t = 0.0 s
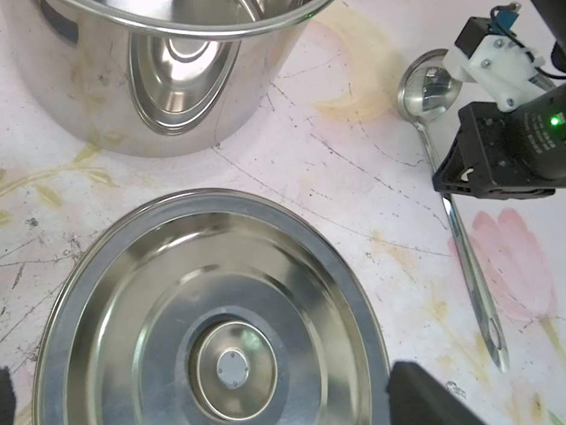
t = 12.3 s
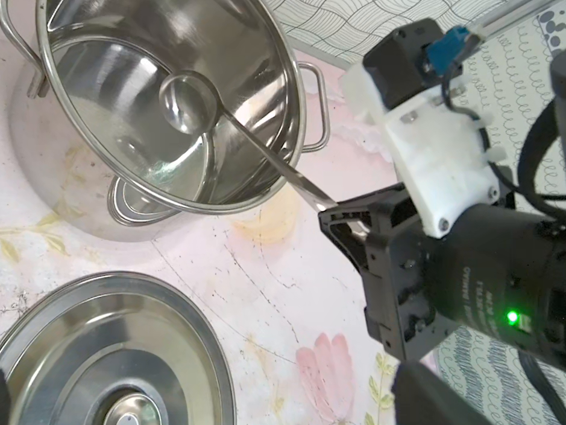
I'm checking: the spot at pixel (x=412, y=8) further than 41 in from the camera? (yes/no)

No.

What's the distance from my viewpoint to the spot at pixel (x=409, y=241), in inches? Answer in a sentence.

The estimated depth of the spot at pixel (x=409, y=241) from the camera is 8 in.

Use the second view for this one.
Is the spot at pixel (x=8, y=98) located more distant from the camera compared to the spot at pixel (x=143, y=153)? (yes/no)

No.

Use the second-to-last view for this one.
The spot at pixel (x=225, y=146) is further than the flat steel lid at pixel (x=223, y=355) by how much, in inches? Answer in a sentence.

The spot at pixel (x=225, y=146) sits deeper in the scene than the flat steel lid at pixel (x=223, y=355), by 3 in.

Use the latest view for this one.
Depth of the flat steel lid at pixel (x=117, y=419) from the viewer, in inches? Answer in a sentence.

From where the picture was taken, the flat steel lid at pixel (x=117, y=419) is about 15 in away.

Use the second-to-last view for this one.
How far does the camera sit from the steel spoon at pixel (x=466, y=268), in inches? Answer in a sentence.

Relative to the camera, the steel spoon at pixel (x=466, y=268) sits at a depth of 17 in.

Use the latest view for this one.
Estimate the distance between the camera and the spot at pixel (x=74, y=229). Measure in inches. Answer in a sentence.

The camera sees the spot at pixel (x=74, y=229) at a depth of 15 in.

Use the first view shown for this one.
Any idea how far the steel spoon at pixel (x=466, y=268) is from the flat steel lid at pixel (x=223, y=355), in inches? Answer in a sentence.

The distance from the steel spoon at pixel (x=466, y=268) to the flat steel lid at pixel (x=223, y=355) is 10 in.

